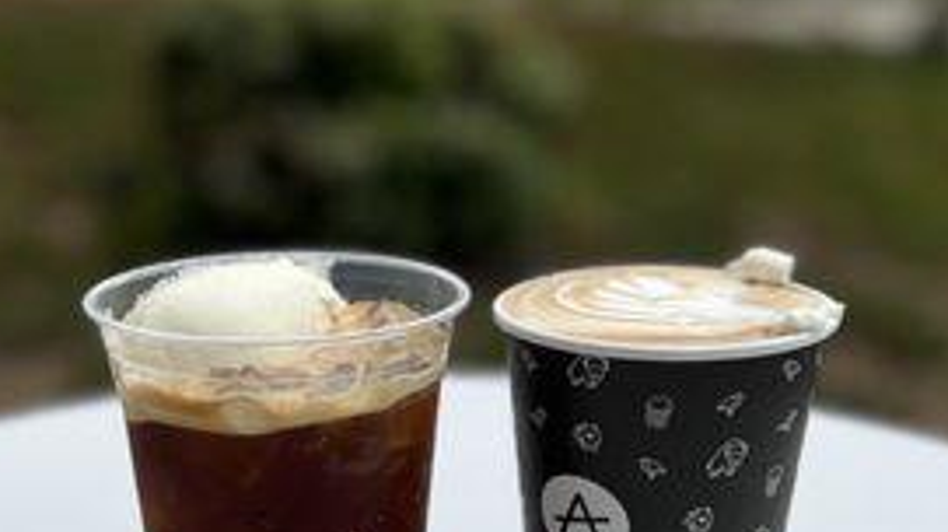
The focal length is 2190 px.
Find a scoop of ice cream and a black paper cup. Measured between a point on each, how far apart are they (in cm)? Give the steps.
Scoop of ice cream: at (243, 299), depth: about 54.0 cm
Black paper cup: at (655, 523), depth: about 55.0 cm
Gap in the image plane: about 11.7 cm
Depth gap = 55.0 - 54.0 = 1.0 cm
Straight-line distance = sqrt(gap in the image plane^2 + depth gap^2) = sqrt(11.7^2 + 1.0^2) = 11.7 cm
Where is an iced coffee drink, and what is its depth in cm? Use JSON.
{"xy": [281, 484], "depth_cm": 53.1}
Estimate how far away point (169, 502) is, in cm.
54.7
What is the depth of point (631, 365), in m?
0.53
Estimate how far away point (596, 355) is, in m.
0.53
